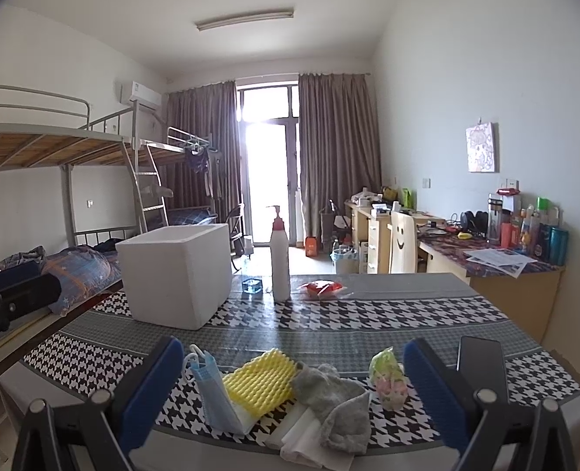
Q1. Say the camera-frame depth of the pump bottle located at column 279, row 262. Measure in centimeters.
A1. 53 centimeters.

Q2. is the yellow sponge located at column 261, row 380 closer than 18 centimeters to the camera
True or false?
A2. False.

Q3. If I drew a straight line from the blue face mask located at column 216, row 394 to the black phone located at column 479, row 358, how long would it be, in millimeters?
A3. 344 millimeters.

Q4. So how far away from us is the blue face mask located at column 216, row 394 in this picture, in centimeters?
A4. 21 centimeters.

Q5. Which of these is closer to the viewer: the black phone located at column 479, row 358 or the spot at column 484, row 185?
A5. The black phone located at column 479, row 358.

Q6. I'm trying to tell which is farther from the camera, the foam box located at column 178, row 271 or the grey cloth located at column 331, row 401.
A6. The foam box.

